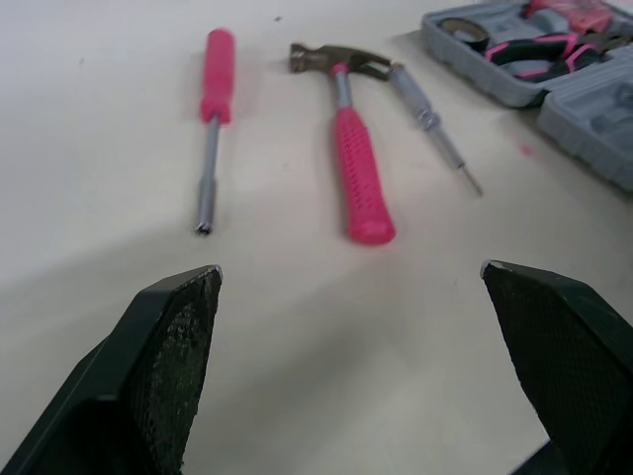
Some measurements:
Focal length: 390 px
further back: the hammer at <356, 168> or point <188, 236>	The hammer at <356, 168>
point <525, 110> camera depth	26.4 centimeters
deeper of point <233, 203> and point <593, 32>	Point <593, 32>
point <440, 165> observed depth	22.2 centimeters
the hammer at <356, 168>–point <348, 165> distance	0.5 centimeters
